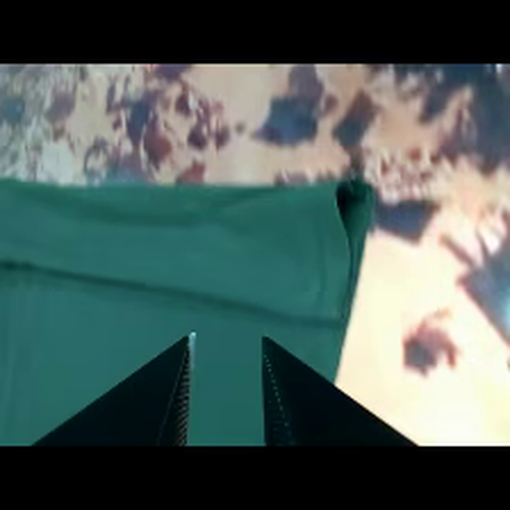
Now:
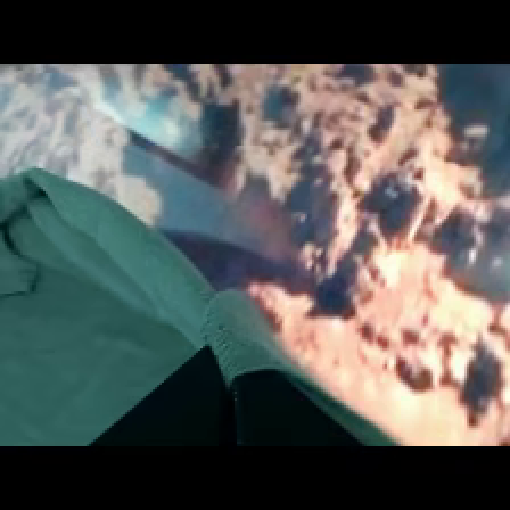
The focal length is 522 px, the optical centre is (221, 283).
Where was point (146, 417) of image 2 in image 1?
on the gripper
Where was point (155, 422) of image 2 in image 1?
on the gripper
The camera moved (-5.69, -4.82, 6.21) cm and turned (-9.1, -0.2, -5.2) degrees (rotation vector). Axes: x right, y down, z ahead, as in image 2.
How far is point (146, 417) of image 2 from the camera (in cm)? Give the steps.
Same point in image 1: it moves with the camera, so can't triangulate
Estimated depth ≈ 13.2 cm
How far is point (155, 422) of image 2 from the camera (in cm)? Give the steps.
Same point in image 1: it moves with the camera, so can't triangulate
Estimated depth ≈ 13.0 cm
